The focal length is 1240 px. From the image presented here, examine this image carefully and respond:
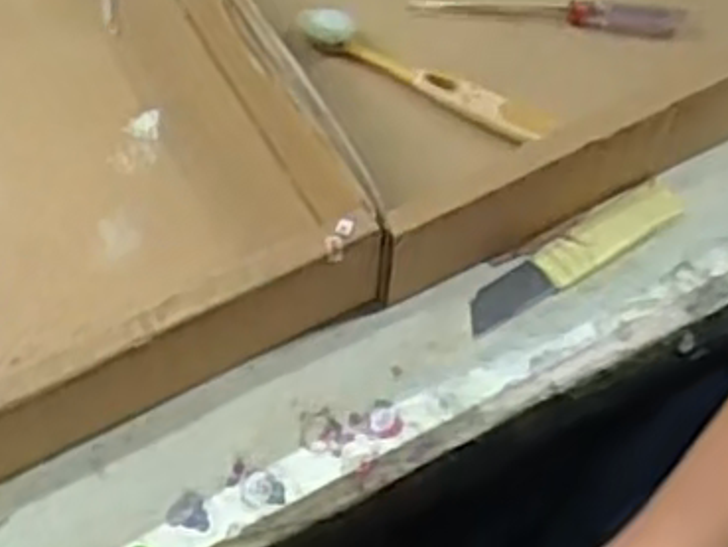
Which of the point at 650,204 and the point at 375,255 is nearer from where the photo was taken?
the point at 375,255

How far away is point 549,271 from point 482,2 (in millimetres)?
137

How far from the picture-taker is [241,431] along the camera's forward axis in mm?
469

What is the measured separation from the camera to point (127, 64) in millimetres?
547

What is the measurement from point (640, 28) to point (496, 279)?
0.466ft

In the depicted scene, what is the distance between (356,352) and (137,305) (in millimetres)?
88

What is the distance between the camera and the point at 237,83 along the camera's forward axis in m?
0.530

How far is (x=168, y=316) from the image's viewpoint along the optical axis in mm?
428

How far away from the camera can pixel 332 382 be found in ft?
1.573

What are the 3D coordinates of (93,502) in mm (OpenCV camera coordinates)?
(-98, 83, 453)

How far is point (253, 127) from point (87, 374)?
0.500ft

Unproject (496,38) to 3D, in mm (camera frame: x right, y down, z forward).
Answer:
(59, -105, 557)

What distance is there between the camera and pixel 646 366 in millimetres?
499

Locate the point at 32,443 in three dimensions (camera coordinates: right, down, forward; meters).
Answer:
(-0.118, 0.060, 0.441)

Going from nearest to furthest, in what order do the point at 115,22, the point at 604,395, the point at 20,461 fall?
the point at 20,461 → the point at 604,395 → the point at 115,22

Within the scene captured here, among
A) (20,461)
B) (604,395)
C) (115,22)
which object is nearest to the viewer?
(20,461)

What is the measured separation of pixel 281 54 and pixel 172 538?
0.189 meters

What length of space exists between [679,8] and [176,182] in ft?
0.793

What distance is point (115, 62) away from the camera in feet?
1.803

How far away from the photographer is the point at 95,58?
552 millimetres

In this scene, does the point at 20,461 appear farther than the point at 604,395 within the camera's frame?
No

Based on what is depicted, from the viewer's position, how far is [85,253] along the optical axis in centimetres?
50.0
